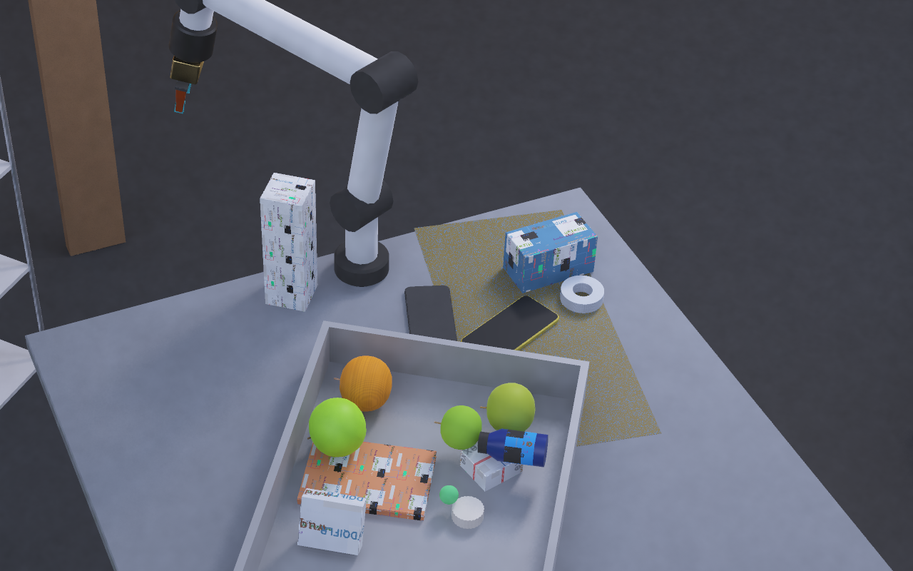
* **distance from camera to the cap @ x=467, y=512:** 7.5 feet
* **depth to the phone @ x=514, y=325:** 8.5 feet
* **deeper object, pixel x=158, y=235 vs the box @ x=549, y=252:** Pixel x=158, y=235
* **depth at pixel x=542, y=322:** 8.5 feet
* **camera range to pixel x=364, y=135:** 8.1 feet
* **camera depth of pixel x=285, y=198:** 8.1 feet
